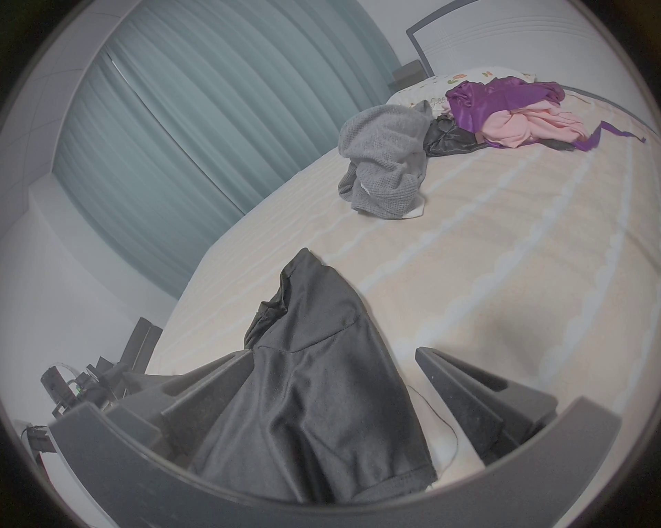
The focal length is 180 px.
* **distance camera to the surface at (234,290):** 14.8 in
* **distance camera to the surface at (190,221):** 52.5 in
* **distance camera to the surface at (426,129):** 10.0 in
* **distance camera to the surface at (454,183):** 7.9 in
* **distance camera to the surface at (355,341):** 5.6 in
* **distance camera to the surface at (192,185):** 45.4 in
